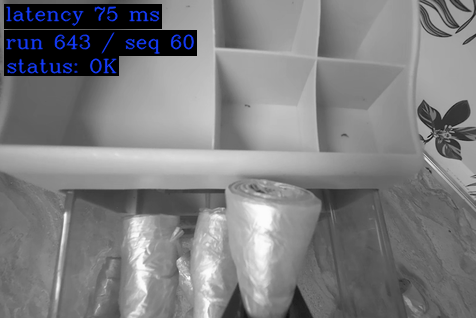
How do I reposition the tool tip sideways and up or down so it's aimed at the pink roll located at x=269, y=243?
Needs 0.0 centimeters left and 3.6 centimeters up to point at the pink roll located at x=269, y=243.

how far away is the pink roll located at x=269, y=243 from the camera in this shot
About 7.1 centimeters from the camera.

